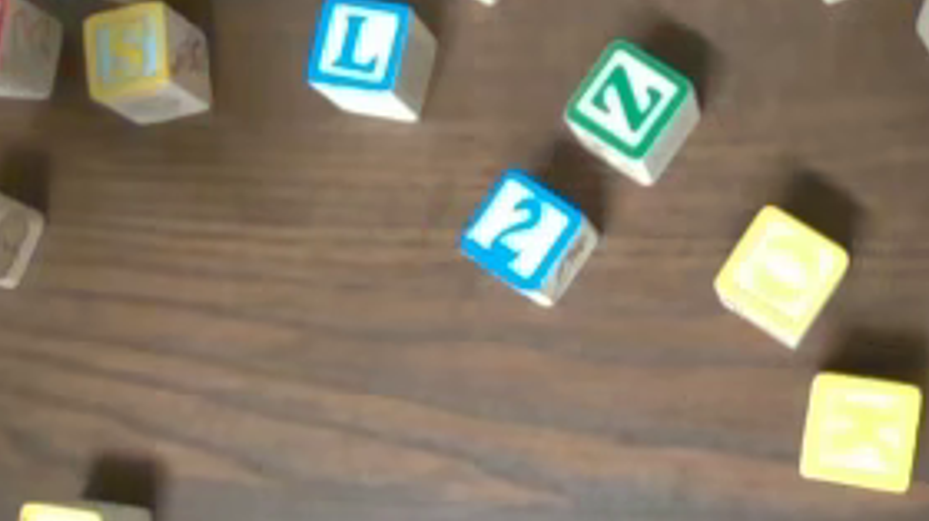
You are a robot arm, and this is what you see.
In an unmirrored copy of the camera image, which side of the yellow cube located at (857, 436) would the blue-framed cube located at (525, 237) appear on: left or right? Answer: left
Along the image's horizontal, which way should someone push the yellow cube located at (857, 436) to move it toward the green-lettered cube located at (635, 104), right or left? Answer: left
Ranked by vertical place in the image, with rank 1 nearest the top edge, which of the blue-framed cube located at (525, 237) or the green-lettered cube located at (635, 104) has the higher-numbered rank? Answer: the blue-framed cube
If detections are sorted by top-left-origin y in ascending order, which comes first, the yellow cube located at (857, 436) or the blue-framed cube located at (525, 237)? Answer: the blue-framed cube
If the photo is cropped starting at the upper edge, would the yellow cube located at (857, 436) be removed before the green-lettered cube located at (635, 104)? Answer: no
